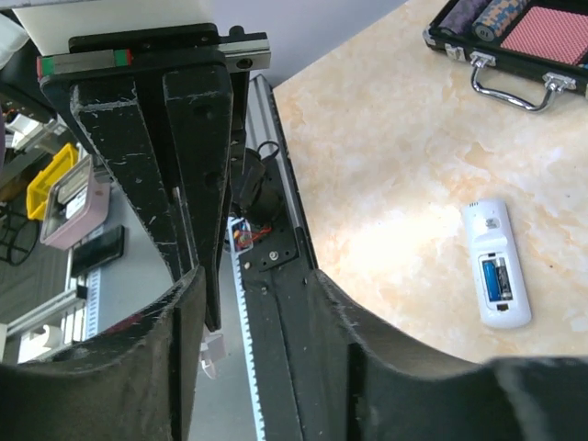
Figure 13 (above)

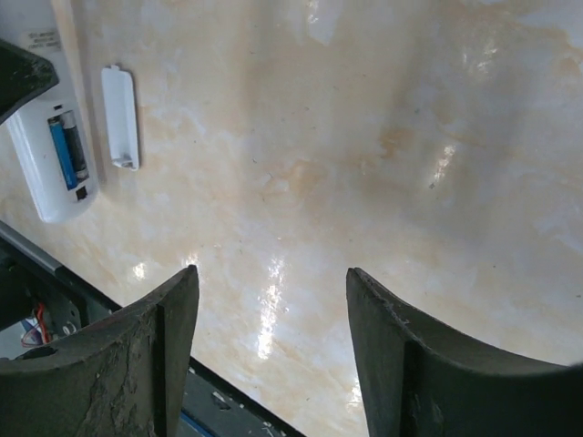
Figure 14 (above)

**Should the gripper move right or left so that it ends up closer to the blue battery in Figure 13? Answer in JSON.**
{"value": "right"}

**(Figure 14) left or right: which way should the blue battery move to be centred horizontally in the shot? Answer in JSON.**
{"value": "right"}

